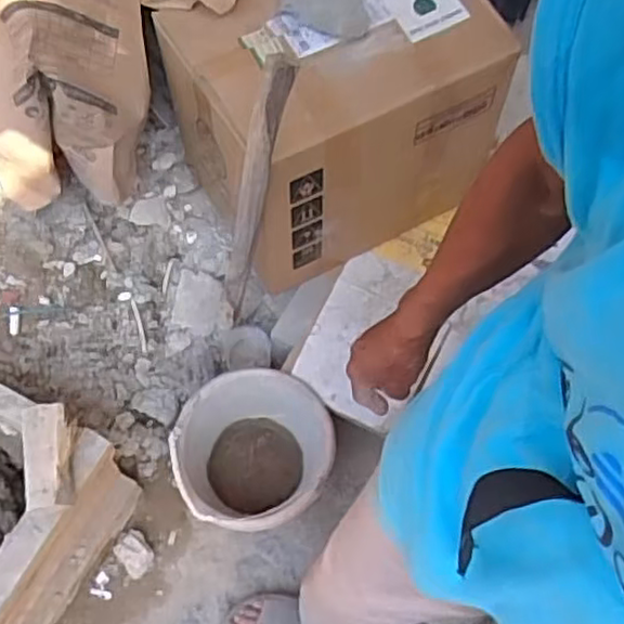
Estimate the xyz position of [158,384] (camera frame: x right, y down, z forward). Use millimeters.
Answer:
(-282, 130, 1312)

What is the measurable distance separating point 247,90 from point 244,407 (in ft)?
1.75

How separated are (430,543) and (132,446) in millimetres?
843

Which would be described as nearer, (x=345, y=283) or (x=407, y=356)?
(x=407, y=356)

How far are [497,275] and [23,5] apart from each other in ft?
2.48

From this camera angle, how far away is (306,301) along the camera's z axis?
4.168 ft

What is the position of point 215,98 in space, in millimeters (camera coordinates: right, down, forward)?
(-137, -298, 991)

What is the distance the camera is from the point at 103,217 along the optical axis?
51.58 inches

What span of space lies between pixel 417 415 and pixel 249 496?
72.6cm

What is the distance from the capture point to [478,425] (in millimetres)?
472

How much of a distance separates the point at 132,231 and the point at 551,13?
1.19 metres

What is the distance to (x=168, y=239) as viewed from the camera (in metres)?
1.37

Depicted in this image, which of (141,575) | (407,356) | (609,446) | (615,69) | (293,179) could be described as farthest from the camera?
(141,575)

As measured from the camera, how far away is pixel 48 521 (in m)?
0.93

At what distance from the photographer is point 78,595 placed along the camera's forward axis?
3.844 feet

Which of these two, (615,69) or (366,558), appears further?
(366,558)

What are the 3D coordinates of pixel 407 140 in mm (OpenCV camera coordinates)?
(142, -260, 1088)

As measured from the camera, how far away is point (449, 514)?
19.69 inches

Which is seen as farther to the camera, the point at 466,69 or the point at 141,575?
the point at 141,575

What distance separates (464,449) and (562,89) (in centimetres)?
29.2

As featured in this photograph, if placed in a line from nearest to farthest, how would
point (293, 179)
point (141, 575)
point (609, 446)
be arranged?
point (609, 446), point (293, 179), point (141, 575)

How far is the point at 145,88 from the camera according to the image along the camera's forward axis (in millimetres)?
1138

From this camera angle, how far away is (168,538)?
4.010ft
